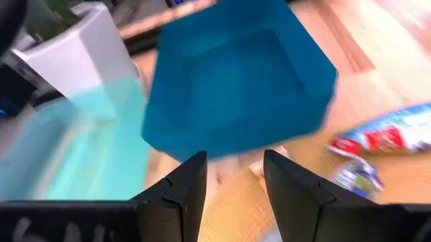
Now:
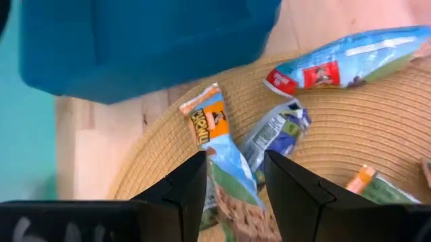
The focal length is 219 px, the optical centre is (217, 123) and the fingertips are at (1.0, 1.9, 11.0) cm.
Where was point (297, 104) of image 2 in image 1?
[364, 163]
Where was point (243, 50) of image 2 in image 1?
[305, 120]
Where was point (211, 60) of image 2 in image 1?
[279, 127]
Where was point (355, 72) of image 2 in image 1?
[417, 137]
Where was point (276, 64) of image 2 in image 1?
[336, 132]
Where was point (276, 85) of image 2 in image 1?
[340, 146]
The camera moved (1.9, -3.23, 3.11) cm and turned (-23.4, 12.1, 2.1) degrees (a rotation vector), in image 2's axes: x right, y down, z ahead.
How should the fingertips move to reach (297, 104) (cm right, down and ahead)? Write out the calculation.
Match in image 1: (364, 163)
Lens distortion: small
Without the rotation = (364, 163) rotated by (23.4, -12.1, -2.1) degrees = (305, 68)
Shift in y = 68 − 104 = -36 px
Pixels from centre = 68 − 123 = -55 px
Depth = (focal length × move down − pixels from centre × move ahead) ÷ shift = (219 × (-3.23) − (-55) × 3.11) ÷ (-36) = (-707.37 − (-171.05)) ÷ (-36) = -536.32 ÷ (-36) = 14.9 cm
Right of the camera = (x − centre x) × depth ÷ focal length = (297 − 217) × 14.9 ÷ 219 = 5.4 cm
Down from the camera = (y − centre y) × depth ÷ focal length = (104 − 123) × 14.9 ÷ 219 = -1.3 cm
Offset = (right, down, depth) − fingertips = (5.4, -1.3, 14.9) − (1.0, 1.9, 11.0) = (4.4, -3.2, 3.9) cm
Would closing now pinch that exact spot? no
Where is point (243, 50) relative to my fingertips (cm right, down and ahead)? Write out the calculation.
Match in image 1: (305, 120)
Lens distortion: small
Without the rotation = (305, 120) rotated by (23.4, -12.1, -2.1) degrees = (258, 25)
Shift in y = 25 − 50 = -25 px
Pixels from centre = 25 − 123 = -98 px
Depth = (focal length × move down − pixels from centre × move ahead) ÷ shift = (219 × (-3.23) − (-98) × 3.11) ÷ (-25) = (-707.37 − (-304.78)) ÷ (-25) = -402.59 ÷ (-25) = 16.1 cm
Right of the camera = (x − centre x) × depth ÷ focal length = (243 − 217) × 16.1 ÷ 219 = 1.9 cm
Down from the camera = (y − centre y) × depth ÷ focal length = (50 − 123) × 16.1 ÷ 219 = -5.4 cm
Offset = (right, down, depth) − fingertips = (1.9, -5.4, 16.1) − (1.0, 1.9, 11.0) = (0.9, -7.3, 5.1) cm
Would closing now pinch that exact spot? no
